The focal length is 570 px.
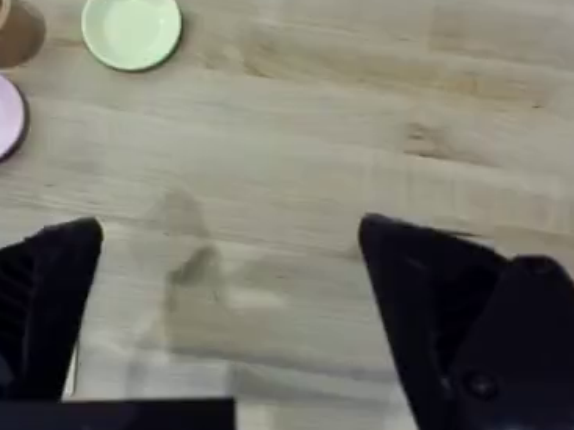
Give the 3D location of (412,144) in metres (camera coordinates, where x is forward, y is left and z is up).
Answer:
(0.473, -0.100, 0.057)

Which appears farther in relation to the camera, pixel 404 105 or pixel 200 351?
pixel 404 105

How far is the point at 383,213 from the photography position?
0.463 metres

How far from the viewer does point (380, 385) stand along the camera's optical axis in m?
0.449

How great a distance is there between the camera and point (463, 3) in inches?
19.41

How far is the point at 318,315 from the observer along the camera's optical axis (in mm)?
448

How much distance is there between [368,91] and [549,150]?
6.07 inches

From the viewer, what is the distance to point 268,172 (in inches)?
17.90

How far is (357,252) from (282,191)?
7.5 centimetres

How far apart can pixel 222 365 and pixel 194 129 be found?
185 mm

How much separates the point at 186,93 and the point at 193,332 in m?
0.189

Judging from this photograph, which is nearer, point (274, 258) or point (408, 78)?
point (274, 258)

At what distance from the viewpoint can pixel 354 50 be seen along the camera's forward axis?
47.6 centimetres

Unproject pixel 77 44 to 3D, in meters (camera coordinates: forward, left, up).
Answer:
(0.446, 0.171, 0.139)

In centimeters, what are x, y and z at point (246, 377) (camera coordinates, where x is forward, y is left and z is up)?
(43.6, 3.1, -12.2)

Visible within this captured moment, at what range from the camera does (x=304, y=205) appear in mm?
456

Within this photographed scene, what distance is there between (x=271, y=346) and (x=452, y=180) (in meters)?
0.195

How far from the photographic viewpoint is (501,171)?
18.90 inches

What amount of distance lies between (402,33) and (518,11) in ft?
0.334

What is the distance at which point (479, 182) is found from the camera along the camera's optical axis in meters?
0.477

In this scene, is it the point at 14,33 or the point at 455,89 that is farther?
the point at 455,89
